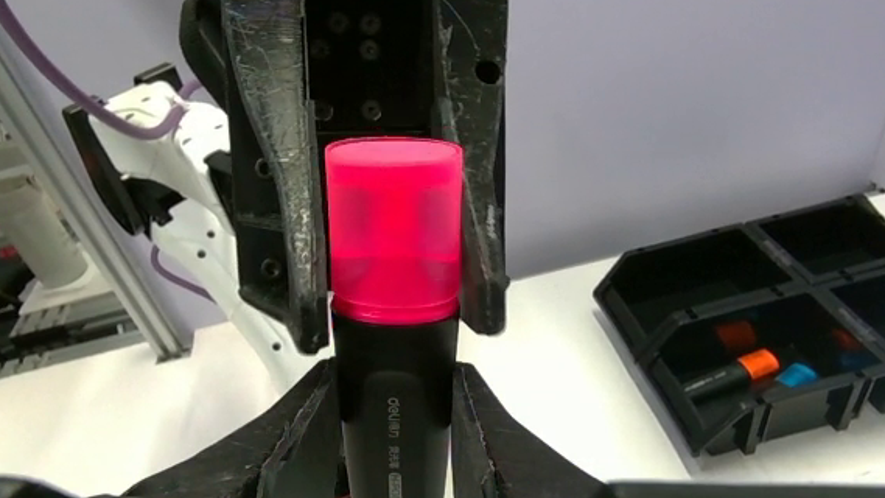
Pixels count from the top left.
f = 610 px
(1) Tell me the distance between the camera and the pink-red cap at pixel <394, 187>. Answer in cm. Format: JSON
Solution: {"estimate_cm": 11.2}
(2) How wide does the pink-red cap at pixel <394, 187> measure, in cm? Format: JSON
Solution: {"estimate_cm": 2.6}
